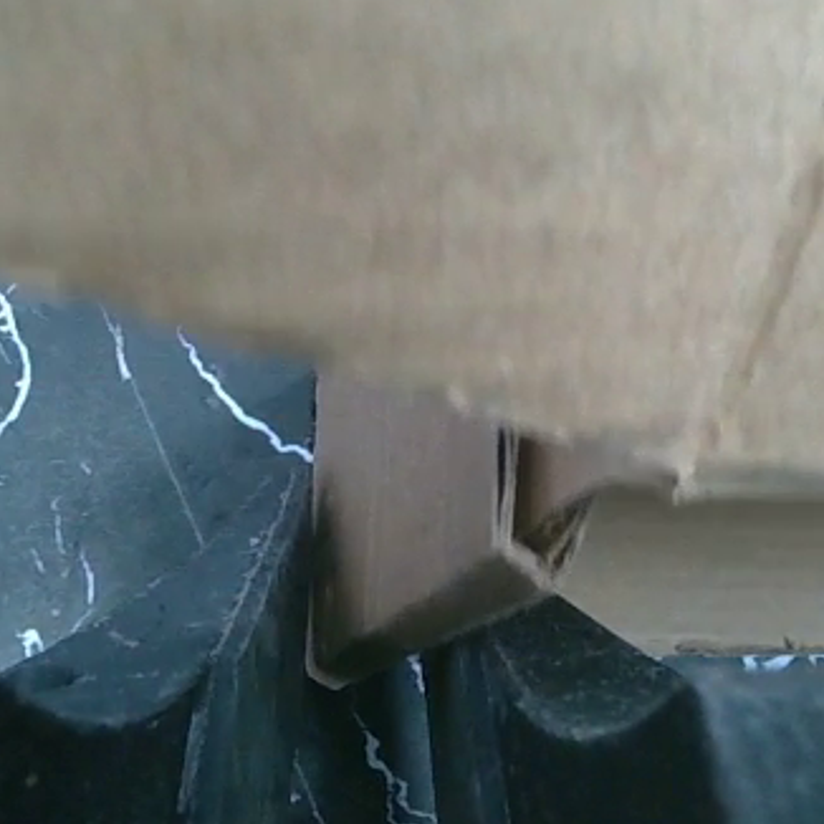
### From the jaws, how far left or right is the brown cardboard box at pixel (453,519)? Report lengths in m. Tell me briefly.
Just about 0.009 m to the right.

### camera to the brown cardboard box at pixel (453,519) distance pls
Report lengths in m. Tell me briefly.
Estimated at 0.081 m.

